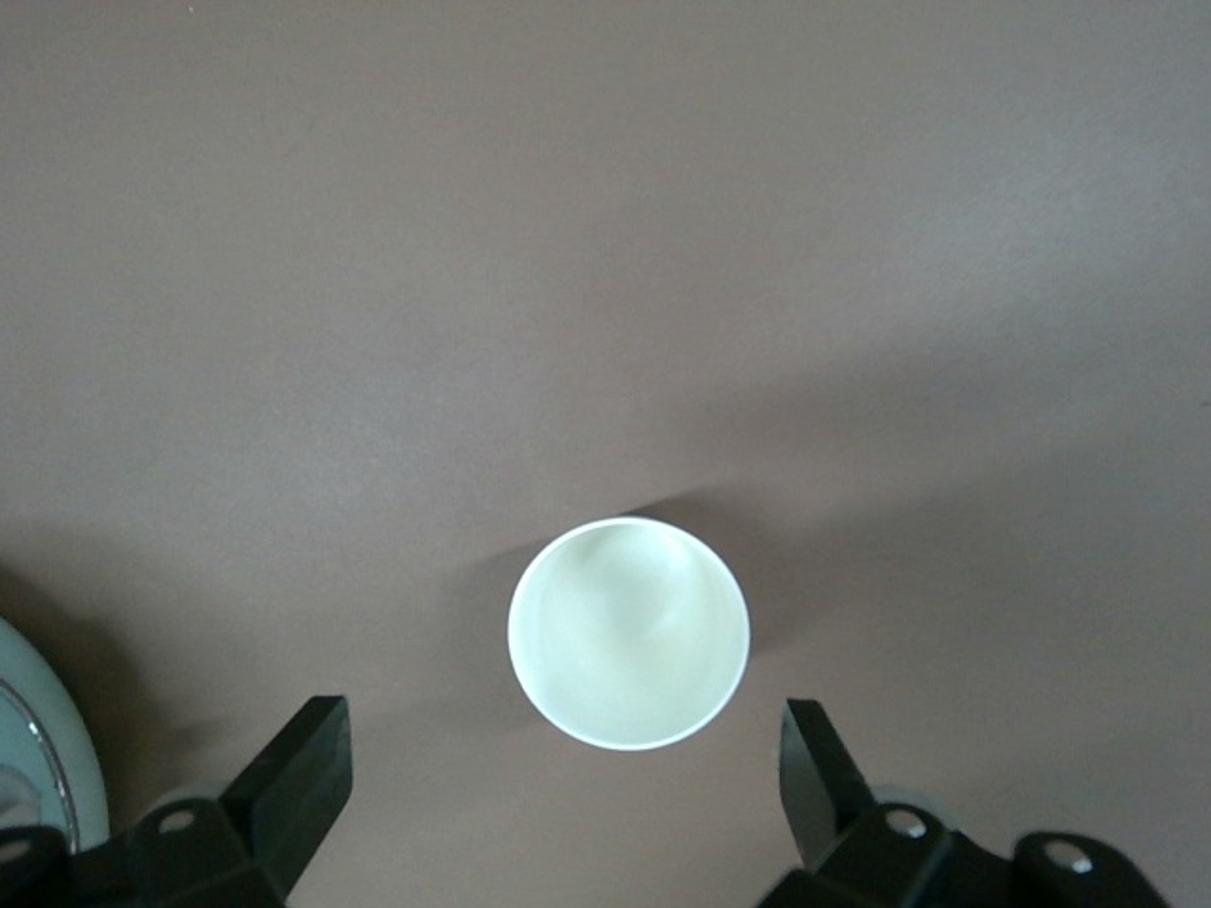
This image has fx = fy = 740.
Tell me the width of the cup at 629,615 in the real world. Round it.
Best guess: 8 centimetres.
